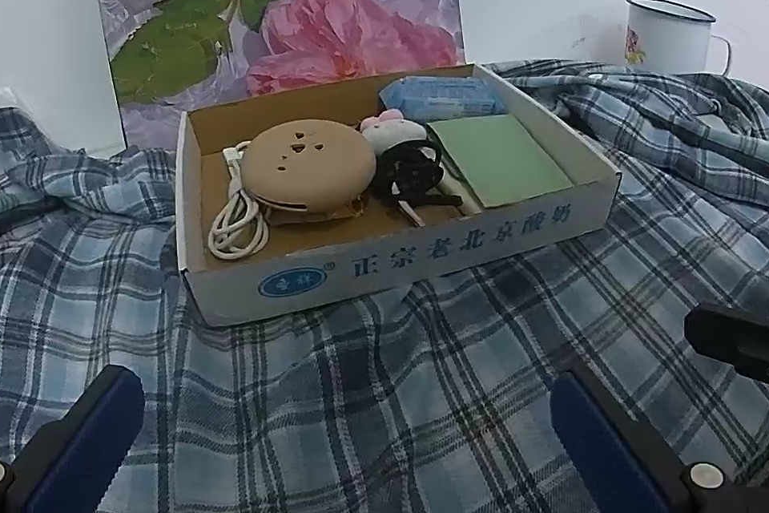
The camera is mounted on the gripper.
How broad is the round tan silicone pouch near (306, 165)? A rough figure will do.
8 centimeters
Depth comparison between the round tan silicone pouch near (306, 165) and the shallow cardboard box near (310, 266): which is farther?
The round tan silicone pouch
